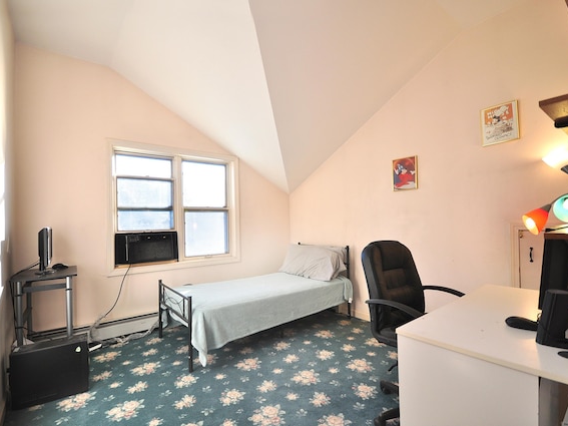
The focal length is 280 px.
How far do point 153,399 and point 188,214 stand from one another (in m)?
2.21

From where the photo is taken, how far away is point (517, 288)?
224cm

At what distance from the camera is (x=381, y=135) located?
11.1 feet

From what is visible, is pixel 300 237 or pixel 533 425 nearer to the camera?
pixel 533 425

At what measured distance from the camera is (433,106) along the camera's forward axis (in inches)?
117

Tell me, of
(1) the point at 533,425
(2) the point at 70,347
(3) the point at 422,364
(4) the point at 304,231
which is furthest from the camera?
(4) the point at 304,231

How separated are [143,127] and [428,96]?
324cm

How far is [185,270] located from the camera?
3613 millimetres

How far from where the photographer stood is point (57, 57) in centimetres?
291

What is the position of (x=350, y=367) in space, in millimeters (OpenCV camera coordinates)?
(563, 1320, 2433)

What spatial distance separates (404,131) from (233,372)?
2.97 m

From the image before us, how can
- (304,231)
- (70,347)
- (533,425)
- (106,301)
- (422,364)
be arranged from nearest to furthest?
1. (533,425)
2. (422,364)
3. (70,347)
4. (106,301)
5. (304,231)

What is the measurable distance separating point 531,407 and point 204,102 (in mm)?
3418

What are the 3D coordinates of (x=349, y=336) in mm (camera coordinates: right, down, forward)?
(701, 1335, 3079)

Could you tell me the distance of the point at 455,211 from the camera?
283 centimetres

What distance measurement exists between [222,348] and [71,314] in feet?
4.58

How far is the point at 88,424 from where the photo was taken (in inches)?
69.9

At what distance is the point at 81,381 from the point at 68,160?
2.13 meters

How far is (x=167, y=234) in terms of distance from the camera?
347 cm

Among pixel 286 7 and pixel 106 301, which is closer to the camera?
pixel 286 7

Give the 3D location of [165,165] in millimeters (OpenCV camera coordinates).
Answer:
(-1522, -605, 3589)

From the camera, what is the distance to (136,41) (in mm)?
2775
